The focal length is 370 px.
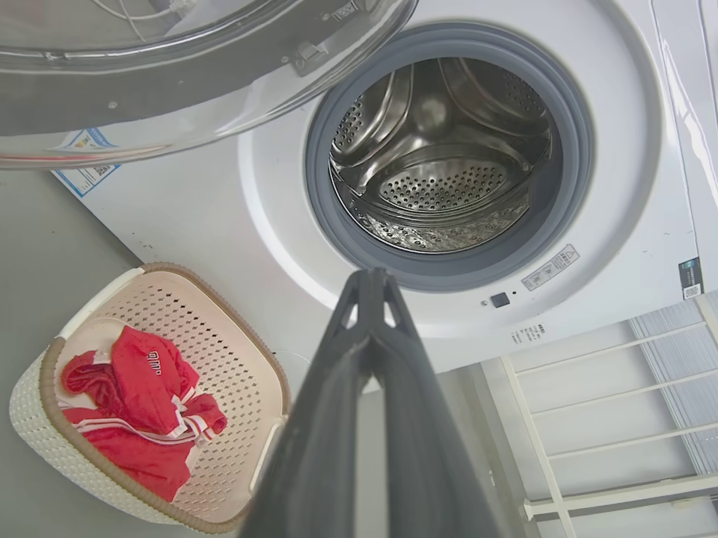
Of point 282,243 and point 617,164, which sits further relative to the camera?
point 282,243

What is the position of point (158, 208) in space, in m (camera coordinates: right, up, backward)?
(-0.281, 0.085, -0.525)

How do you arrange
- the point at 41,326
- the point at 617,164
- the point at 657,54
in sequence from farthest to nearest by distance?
the point at 41,326, the point at 617,164, the point at 657,54

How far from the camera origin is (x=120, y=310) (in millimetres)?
502

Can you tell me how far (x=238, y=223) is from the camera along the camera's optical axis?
514mm

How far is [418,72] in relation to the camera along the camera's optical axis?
0.710 metres

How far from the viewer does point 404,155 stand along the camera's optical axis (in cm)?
81.8

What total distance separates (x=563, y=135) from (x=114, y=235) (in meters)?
0.656

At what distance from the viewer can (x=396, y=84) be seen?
0.731 m

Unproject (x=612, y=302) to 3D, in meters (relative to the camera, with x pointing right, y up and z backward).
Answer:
(0.348, -0.046, -0.484)

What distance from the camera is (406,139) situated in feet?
2.640

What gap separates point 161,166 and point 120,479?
1.178ft

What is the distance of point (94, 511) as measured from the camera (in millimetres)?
449

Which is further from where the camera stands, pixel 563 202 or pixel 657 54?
pixel 563 202

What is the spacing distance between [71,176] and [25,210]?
73mm

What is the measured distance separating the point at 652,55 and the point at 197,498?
2.405 ft

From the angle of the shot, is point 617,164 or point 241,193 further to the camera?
point 241,193

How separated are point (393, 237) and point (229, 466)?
1.336 ft

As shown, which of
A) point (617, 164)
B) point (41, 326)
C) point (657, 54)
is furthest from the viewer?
point (41, 326)

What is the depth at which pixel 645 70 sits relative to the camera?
334 mm

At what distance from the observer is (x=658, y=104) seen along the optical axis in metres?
0.348

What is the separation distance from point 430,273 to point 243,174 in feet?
0.960

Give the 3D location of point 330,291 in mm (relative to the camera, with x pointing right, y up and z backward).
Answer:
(-44, -35, -572)
